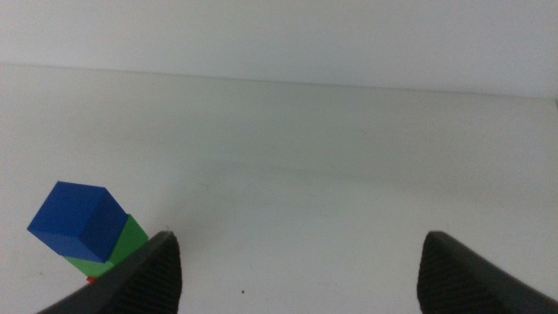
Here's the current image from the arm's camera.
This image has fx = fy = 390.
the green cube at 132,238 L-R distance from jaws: 6.0 inches to the left.
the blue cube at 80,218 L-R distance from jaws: 6.9 inches to the left.
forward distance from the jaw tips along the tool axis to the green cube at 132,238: 9.5 inches.
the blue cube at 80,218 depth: 13.2 inches.
